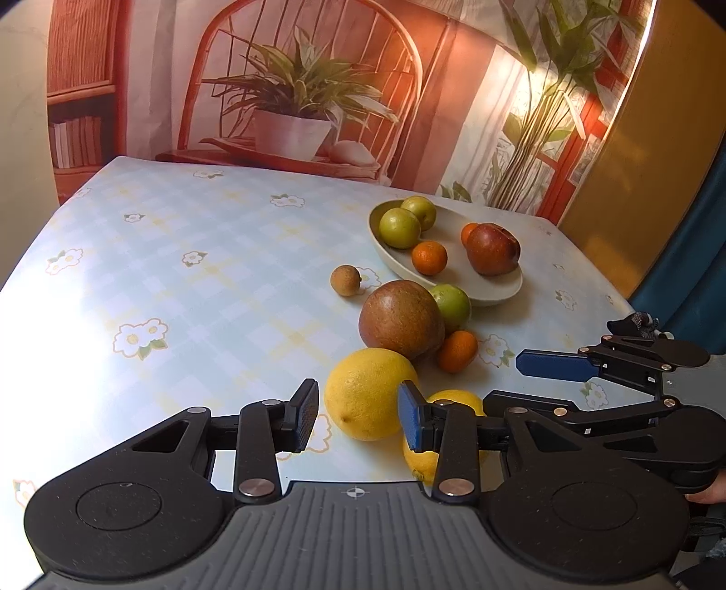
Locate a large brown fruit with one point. <402, 320>
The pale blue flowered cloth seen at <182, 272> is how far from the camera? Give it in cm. 28
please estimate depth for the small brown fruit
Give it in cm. 29
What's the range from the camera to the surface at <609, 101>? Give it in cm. 52
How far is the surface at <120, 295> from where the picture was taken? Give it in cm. 24
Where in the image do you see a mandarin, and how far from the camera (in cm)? <457, 351>, 25 cm
